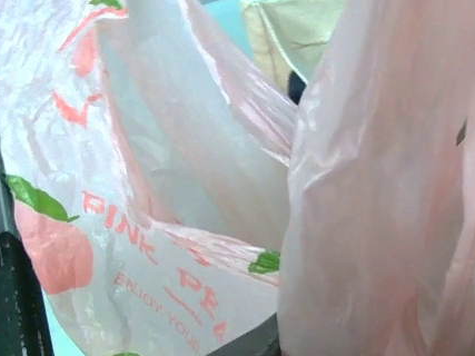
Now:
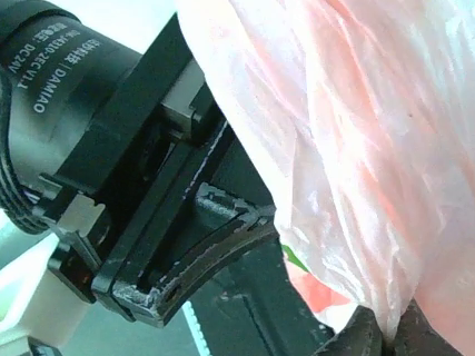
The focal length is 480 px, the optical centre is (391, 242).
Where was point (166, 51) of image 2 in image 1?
moved
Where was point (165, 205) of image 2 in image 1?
moved
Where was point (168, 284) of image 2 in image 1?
moved
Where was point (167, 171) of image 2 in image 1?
moved
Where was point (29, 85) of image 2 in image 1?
out of view
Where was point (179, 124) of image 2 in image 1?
moved
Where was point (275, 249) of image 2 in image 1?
[9, 280]
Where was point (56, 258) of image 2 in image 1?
moved
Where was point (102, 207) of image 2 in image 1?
moved
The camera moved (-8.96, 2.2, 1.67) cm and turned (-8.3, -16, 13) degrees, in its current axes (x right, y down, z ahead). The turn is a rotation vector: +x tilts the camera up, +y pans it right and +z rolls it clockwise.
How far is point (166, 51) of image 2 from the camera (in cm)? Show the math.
Match in image 1: it moved, so can't triangulate
Estimated depth ~ 14.0 cm
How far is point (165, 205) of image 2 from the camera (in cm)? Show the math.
Match in image 1: it moved, so can't triangulate
Estimated depth ~ 13.8 cm
